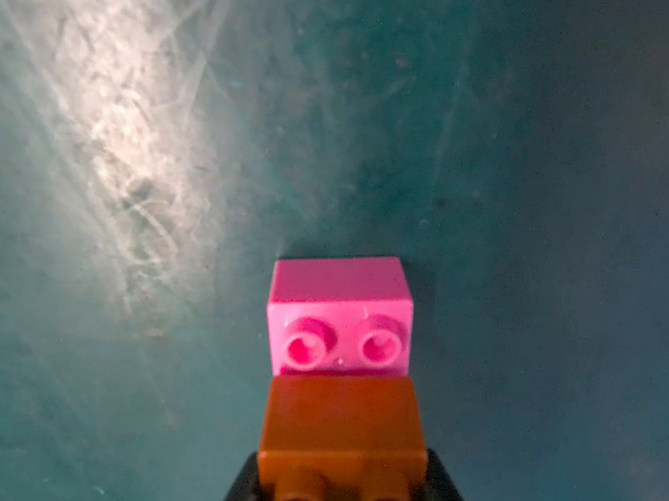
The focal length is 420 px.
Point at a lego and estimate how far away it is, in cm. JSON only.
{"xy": [339, 303], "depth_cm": 8.9}
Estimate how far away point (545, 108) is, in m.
0.09
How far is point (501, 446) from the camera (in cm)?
13.9
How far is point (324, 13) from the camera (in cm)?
8.2
